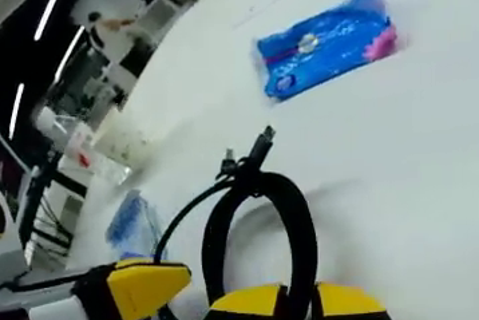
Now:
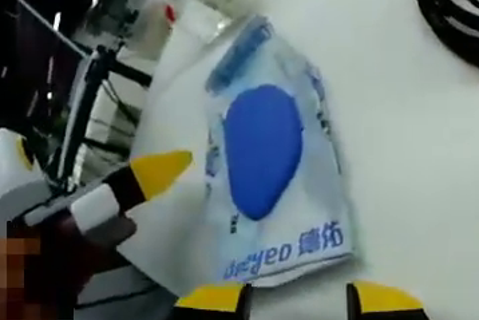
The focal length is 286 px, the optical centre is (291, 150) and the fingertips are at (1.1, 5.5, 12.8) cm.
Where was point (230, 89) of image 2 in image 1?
[121, 245]
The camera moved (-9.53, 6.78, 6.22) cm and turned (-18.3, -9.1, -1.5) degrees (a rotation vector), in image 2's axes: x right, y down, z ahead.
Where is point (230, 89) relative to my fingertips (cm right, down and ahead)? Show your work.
Match in image 1: (121, 245)
Lens distortion: too large to triangulate
Estimated depth ≈ 26.4 cm
Right of the camera ≈ -5.8 cm
Down from the camera ≈ -5.9 cm
Offset = (right, down, depth) - fingertips = (-5.8, -5.9, 26.4) - (1.1, 5.5, 12.8) = (-6.9, -11.4, 13.6) cm
Would the fingertips close on that exact spot? no
